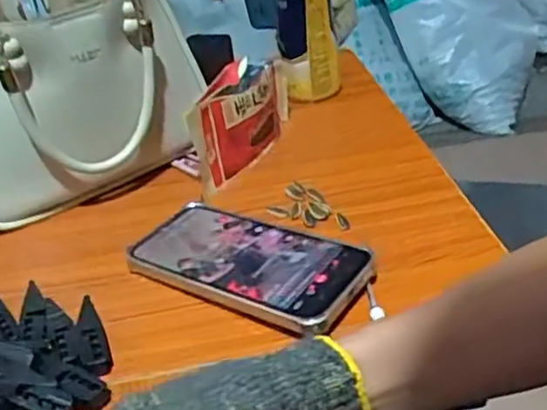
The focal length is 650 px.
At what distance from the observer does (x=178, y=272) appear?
443 mm

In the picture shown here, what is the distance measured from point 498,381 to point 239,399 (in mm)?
140

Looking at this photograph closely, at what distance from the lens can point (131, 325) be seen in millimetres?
420

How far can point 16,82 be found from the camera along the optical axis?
0.461 m

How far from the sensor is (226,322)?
415 millimetres

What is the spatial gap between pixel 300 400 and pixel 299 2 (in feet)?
1.476

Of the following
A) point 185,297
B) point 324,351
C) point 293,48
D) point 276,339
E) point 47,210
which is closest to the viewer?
point 324,351

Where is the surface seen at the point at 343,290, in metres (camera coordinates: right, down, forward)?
(0.043, 0.053, 0.398)

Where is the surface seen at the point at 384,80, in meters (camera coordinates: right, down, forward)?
(0.302, -0.338, 1.754)

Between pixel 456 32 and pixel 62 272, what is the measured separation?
57.73 inches

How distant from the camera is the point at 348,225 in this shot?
1.592 feet

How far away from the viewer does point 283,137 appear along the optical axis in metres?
0.605

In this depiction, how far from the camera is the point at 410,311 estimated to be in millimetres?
306

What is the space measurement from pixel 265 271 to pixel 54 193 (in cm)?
21.0

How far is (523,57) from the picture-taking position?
1.784m

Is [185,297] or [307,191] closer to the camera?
[185,297]

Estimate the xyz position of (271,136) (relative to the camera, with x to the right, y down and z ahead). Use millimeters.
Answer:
(-2, -63, 593)

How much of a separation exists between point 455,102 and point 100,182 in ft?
4.678

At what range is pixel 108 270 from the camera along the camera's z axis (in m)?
0.473

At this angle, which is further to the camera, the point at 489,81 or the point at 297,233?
the point at 489,81

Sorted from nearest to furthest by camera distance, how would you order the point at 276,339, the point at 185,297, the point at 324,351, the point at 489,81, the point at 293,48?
the point at 324,351
the point at 276,339
the point at 185,297
the point at 293,48
the point at 489,81

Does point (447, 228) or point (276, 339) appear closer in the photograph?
point (276, 339)

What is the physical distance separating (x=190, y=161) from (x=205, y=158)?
0.067 m
